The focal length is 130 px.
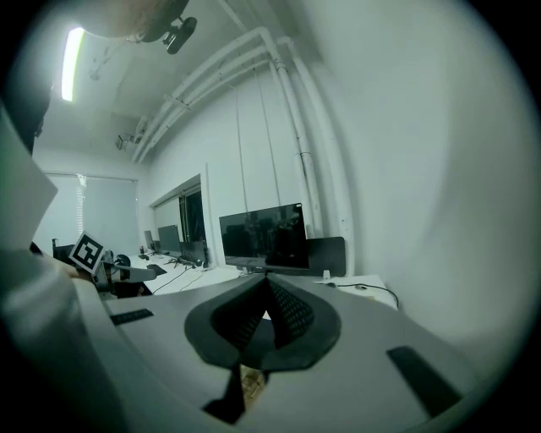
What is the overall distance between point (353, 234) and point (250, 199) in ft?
2.65

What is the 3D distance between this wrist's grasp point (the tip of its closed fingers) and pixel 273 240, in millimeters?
624

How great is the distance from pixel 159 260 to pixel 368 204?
2441 mm

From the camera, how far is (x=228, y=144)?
46.04 inches

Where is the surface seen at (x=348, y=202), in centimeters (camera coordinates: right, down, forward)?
(46.7, -6.6, 67.9)

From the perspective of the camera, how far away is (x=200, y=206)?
5.809 feet

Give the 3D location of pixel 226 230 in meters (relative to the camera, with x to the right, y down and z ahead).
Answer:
(-0.306, 0.121, 0.896)

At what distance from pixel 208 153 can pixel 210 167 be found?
0.652ft

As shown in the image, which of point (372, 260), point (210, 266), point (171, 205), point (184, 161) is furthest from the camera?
point (171, 205)

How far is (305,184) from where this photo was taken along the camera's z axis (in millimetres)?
783

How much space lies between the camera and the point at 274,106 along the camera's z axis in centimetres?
94.6

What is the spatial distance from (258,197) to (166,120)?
198.6cm

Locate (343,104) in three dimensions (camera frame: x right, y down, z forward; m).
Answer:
(0.552, -0.812, 0.695)

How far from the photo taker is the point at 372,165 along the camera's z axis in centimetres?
64.8

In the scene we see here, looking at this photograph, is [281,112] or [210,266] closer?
[281,112]

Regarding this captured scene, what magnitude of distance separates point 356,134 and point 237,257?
118.1 centimetres

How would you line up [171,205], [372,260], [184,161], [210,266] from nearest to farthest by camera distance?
[372,260] → [210,266] → [184,161] → [171,205]

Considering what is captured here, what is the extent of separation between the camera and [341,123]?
716 mm

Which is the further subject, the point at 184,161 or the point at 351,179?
the point at 184,161

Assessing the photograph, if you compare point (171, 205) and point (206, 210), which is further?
point (171, 205)

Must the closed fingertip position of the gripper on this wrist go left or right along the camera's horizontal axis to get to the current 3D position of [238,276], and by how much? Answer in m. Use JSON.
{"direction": "left", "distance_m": 0.227}

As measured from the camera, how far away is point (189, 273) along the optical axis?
1000 millimetres

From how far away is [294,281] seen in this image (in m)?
0.09

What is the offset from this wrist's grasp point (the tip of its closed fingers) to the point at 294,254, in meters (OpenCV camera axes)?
(0.144, 0.170, 0.556)

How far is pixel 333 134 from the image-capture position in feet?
2.31

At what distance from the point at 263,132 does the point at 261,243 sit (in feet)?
3.02

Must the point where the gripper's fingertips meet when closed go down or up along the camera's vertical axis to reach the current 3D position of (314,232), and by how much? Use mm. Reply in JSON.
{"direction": "down", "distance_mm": 64}
